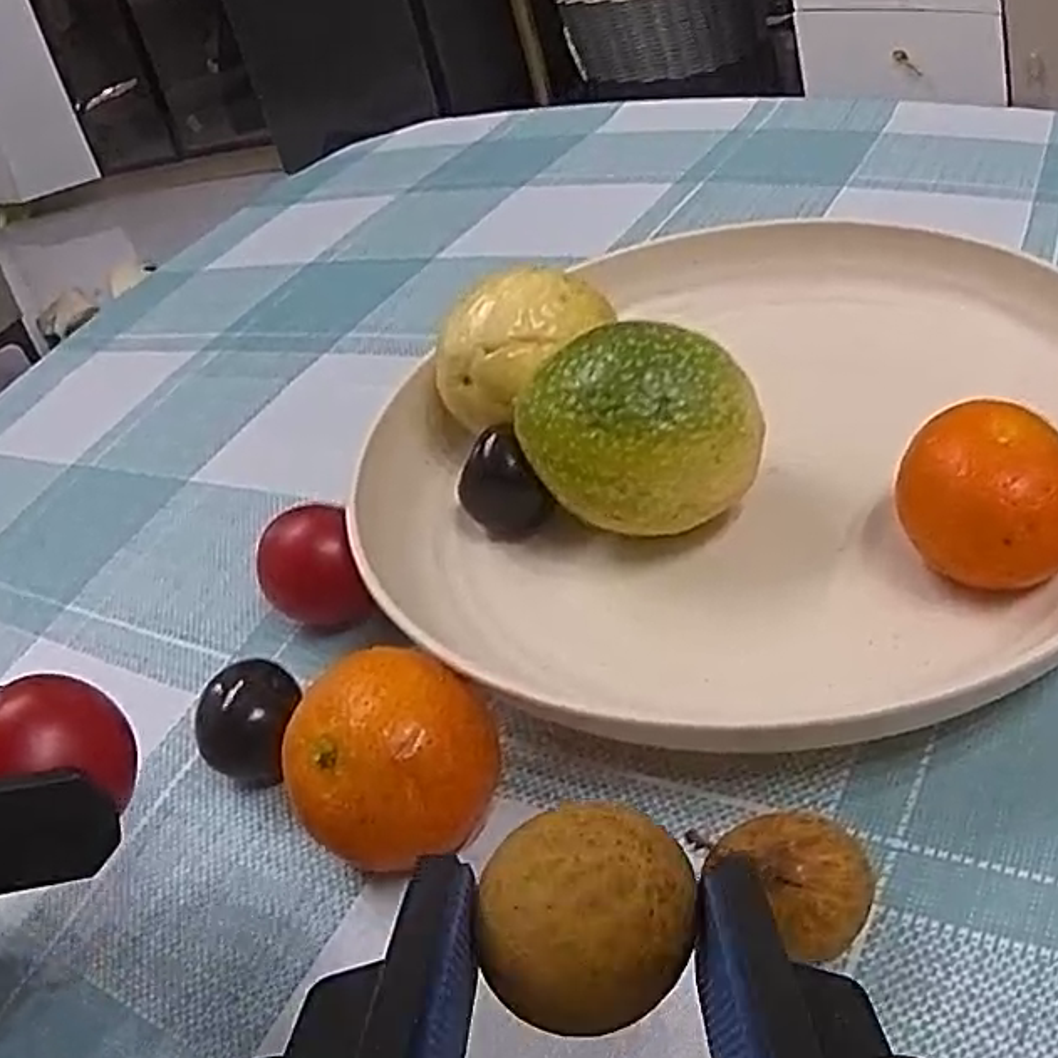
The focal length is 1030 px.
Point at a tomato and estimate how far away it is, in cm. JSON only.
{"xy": [44, 721], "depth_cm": 15.8}
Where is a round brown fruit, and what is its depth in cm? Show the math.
Pixel: (584, 902)
Edges: (586, 803), (586, 1035)
Size in pixels = 1035 - 803 = 232 px
True size ≈ 2.7 cm
Distance from the camera = focal length * true size / size in pixels = 1030 * 2.7 / 232 = 12.0 cm
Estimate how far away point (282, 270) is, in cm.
43.3
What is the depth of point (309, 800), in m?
0.174
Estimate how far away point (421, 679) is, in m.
0.177
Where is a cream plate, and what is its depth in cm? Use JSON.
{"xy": [798, 622], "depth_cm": 20.9}
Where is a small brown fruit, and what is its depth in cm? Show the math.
Pixel: (817, 872)
Edges: (764, 816), (853, 940)
Size in pixels = sqrt((853 - 764)^2 + (940 - 816)^2) = 153 px
True size ≈ 2.3 cm
Distance from the camera = focal length * true size / size in pixels = 1030 * 2.3 / 153 = 15.5 cm
